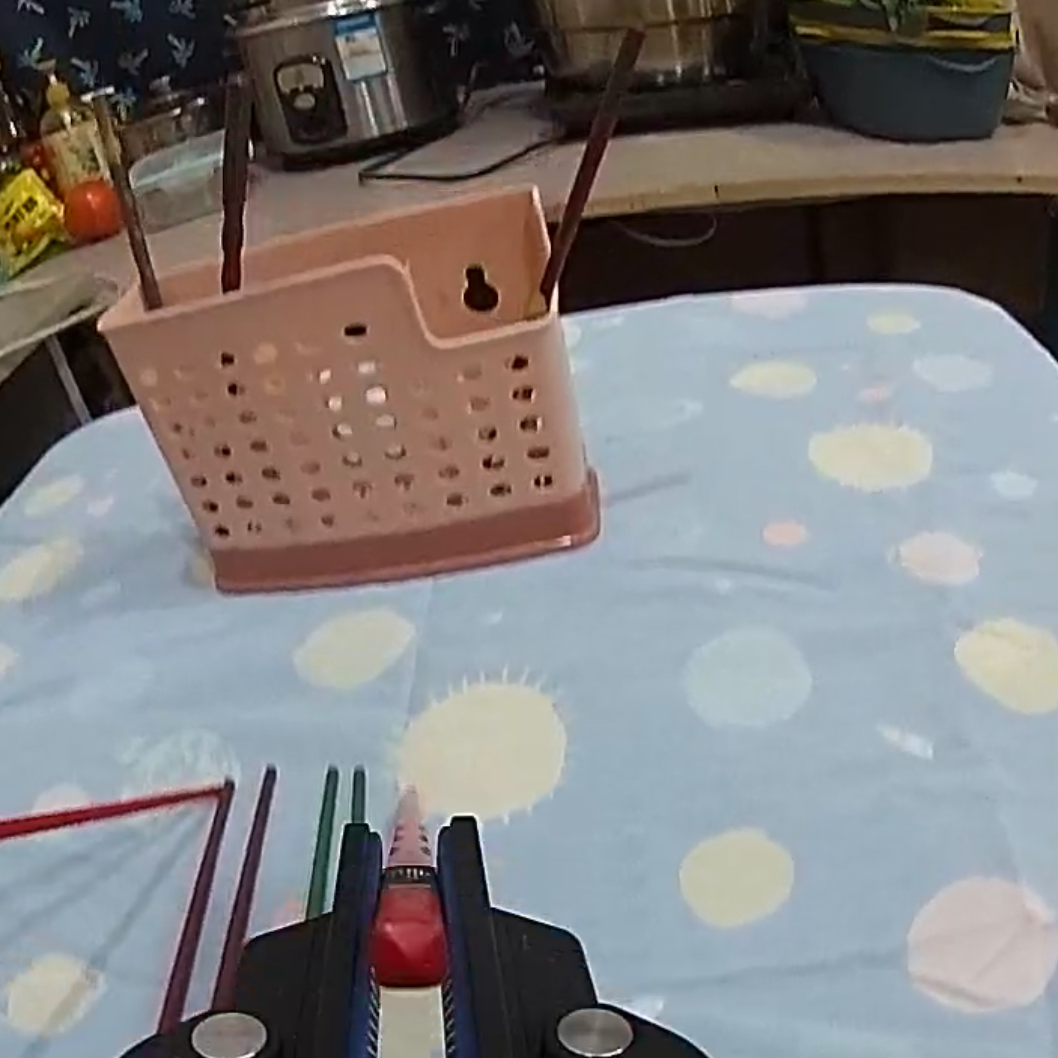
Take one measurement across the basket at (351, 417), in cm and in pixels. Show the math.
True size ≈ 16.0 cm
Opposite edges: (315, 231), (383, 580)
Apparent size = √((383 − 315)² + (580 − 231)²) = 356 px
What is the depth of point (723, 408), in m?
0.461
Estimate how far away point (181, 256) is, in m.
0.848
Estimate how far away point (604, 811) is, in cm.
29.7
